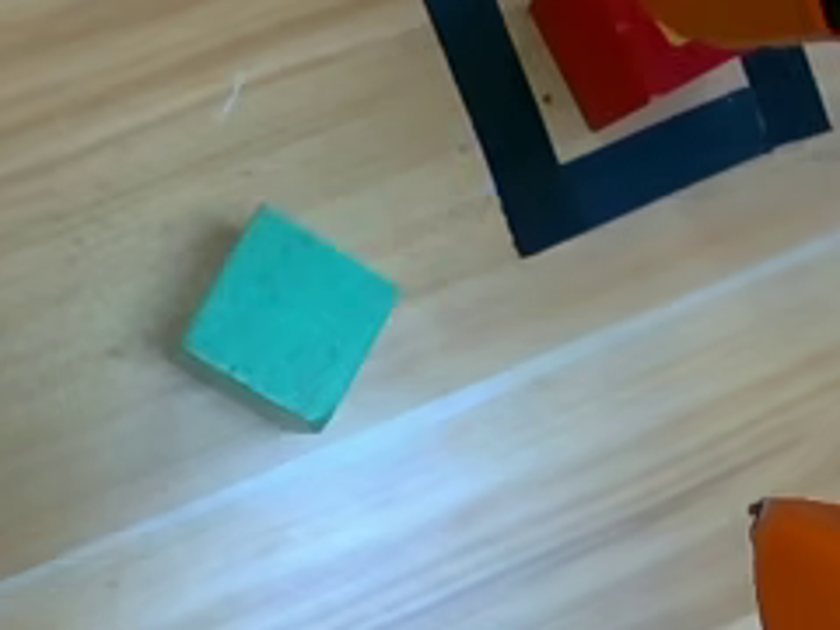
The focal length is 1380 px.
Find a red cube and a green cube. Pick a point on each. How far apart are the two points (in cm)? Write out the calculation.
Red cube: pixel (610, 47), depth ≈ 35.1 cm
Green cube: pixel (285, 334), depth ≈ 32.9 cm
Difference across the image ≈ 11.3 cm
Depth difference = 35.1 − 32.9 = 2.2 cm
Straight-line distance = √(difference across the image² + depth difference²) = √(11.3² + 2.2²) = 11.5 cm
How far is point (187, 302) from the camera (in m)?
0.366
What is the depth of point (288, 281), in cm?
32.8
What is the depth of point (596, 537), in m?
0.385
